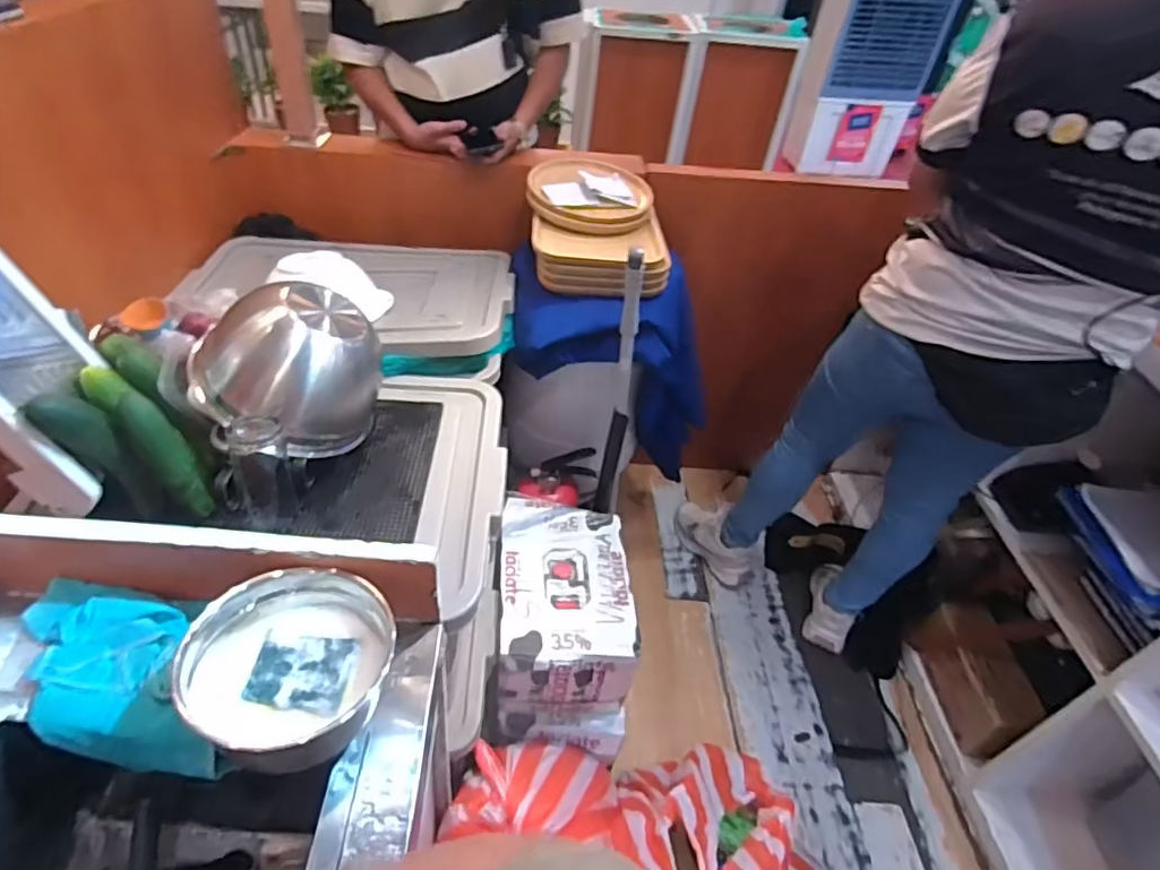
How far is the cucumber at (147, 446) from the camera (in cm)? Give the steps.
Edges: (94, 365), (209, 517)
Actual size: about 23.2 cm
Apparent size = sqrt((209 - 94)^2 + (517 - 365)^2) = 191 px
Focal length: about 630 px
Distance from the camera = focal length * actual size / apparent size = 630 * 23.2 / 191 = 76.5 cm
